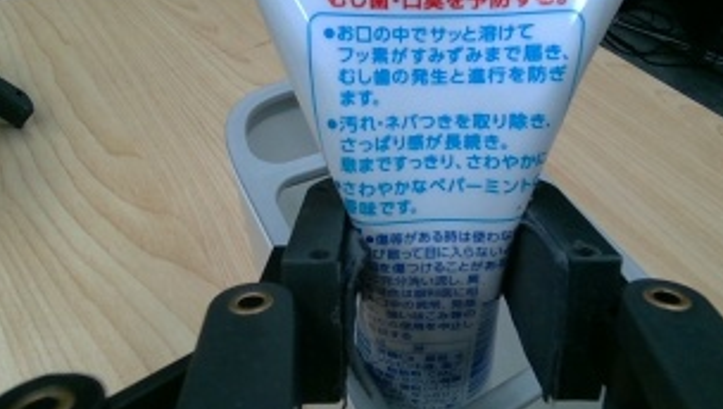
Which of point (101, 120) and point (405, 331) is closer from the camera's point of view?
point (405, 331)

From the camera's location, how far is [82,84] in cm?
33.8

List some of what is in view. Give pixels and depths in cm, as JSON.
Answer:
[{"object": "toothpaste tube", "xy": [443, 72], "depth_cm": 7.0}]

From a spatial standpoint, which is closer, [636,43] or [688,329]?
[688,329]

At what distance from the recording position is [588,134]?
33.1cm

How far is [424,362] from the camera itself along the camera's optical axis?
0.284 ft

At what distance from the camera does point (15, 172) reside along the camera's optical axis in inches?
11.35

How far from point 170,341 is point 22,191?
126mm

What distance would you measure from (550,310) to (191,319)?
195 millimetres

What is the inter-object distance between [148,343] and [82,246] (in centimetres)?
6.7

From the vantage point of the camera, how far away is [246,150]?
14.3 centimetres

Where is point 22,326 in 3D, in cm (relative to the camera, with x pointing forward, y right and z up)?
(23.1, -14.6, -5.2)

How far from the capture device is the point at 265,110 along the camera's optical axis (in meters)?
0.164

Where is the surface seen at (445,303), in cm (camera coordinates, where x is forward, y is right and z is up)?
(8.5, 1.4, -1.6)

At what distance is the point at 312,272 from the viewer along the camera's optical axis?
0.072m

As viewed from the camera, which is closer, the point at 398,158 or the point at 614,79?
the point at 398,158

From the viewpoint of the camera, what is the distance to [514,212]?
0.079 m

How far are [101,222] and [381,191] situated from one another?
23.4 centimetres
